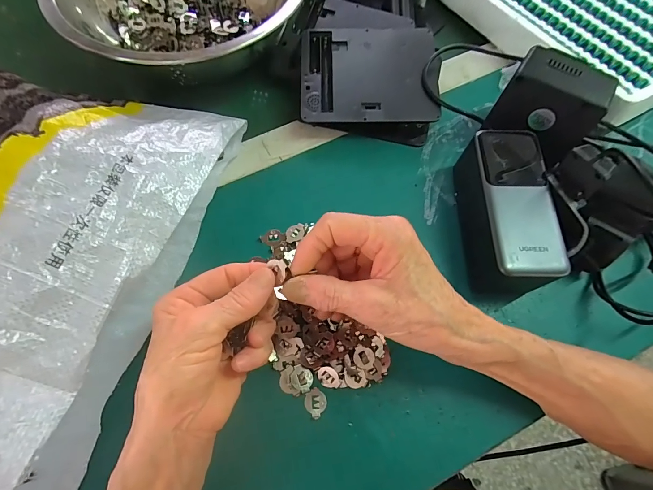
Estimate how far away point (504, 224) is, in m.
0.256
